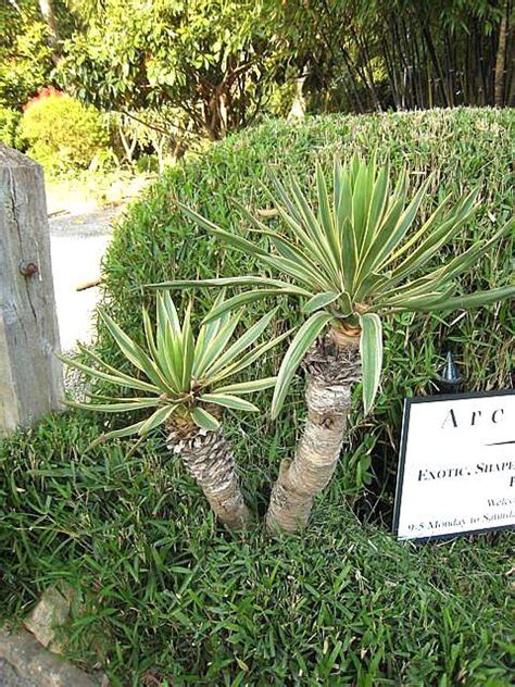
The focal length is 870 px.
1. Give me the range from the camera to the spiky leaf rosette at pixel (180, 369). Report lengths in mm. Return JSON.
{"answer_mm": 2017}
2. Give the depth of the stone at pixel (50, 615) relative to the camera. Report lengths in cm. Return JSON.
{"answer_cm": 234.0}
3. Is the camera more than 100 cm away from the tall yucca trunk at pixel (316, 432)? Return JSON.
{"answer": true}
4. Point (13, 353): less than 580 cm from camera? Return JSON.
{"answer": true}
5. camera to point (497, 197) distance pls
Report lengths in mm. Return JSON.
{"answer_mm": 2526}
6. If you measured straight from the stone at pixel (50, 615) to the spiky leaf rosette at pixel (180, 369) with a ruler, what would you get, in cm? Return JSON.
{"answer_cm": 83.5}
